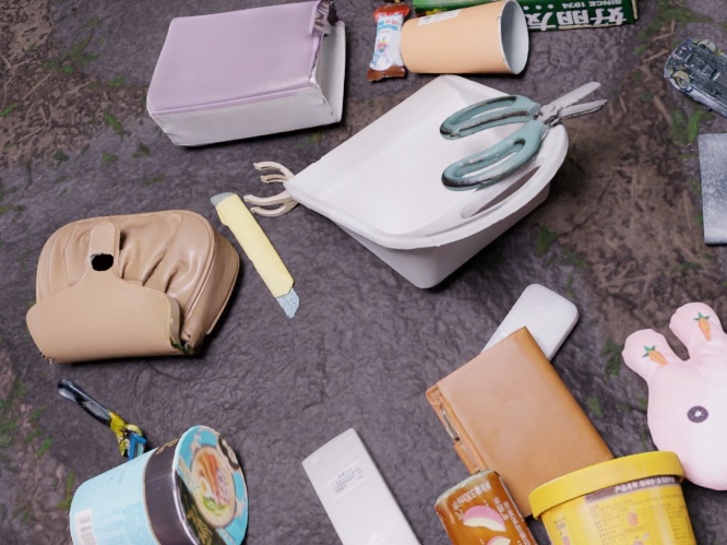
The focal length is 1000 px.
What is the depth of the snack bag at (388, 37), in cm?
112.6
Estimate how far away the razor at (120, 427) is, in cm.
96.1
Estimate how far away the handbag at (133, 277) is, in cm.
99.0
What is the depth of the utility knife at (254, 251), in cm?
102.4
